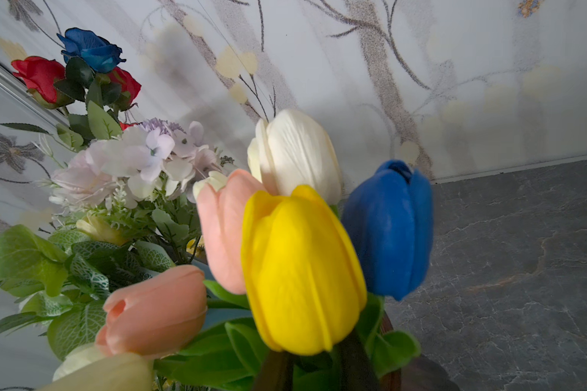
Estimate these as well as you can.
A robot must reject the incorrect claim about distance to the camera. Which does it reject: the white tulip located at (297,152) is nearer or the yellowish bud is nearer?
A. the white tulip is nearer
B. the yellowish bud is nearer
B. the yellowish bud is nearer
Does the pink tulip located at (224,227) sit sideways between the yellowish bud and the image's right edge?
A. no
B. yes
B. yes
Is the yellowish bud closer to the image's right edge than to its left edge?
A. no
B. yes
A. no
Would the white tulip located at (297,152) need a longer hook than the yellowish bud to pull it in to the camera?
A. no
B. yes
A. no
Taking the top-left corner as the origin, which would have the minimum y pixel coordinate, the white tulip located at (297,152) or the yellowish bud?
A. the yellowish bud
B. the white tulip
B. the white tulip
